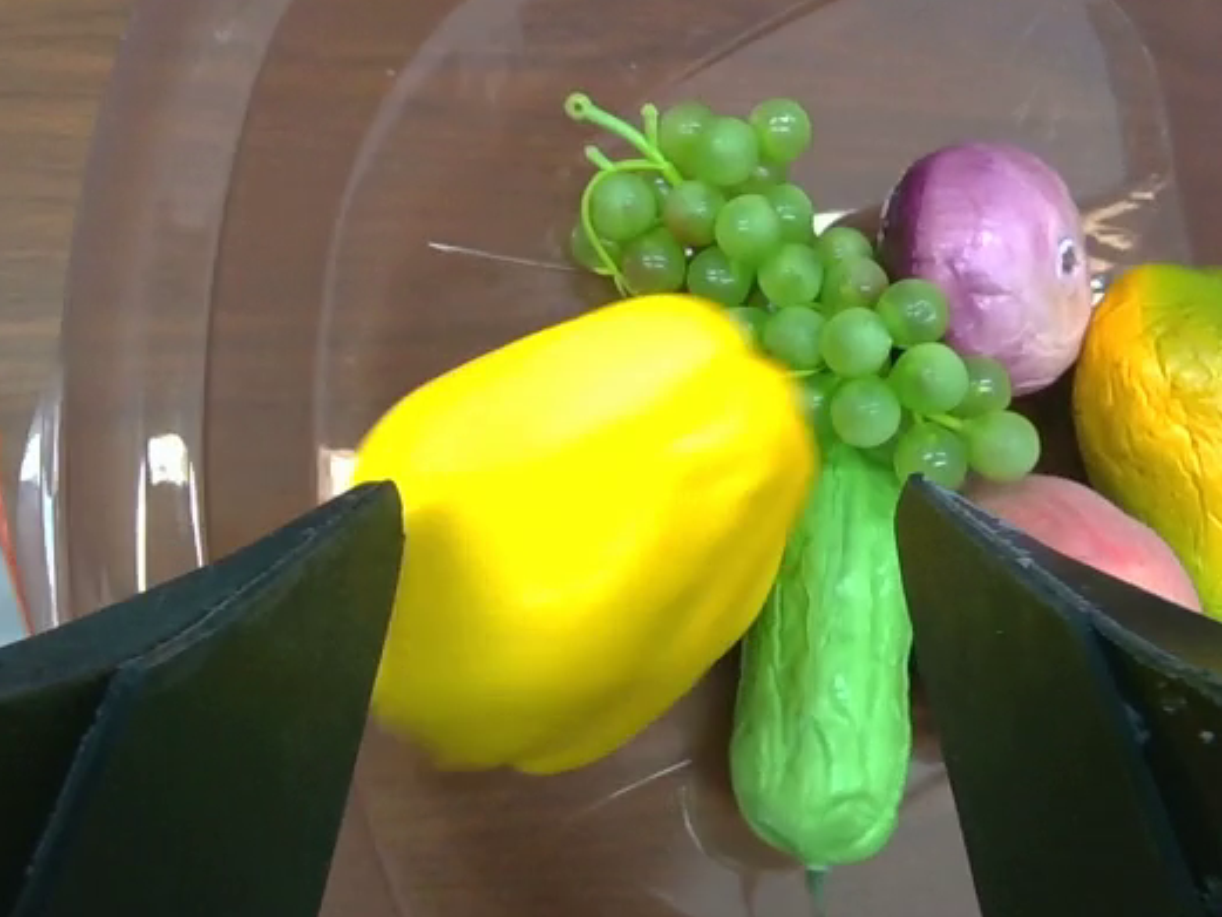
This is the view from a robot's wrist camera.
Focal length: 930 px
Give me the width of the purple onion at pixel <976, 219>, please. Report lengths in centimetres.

about 7.2 centimetres

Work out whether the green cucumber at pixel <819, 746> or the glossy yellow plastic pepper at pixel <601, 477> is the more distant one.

the green cucumber

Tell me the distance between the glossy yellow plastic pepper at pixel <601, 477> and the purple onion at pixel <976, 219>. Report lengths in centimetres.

about 14.8 centimetres

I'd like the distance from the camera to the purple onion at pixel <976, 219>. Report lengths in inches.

about 10.1 inches

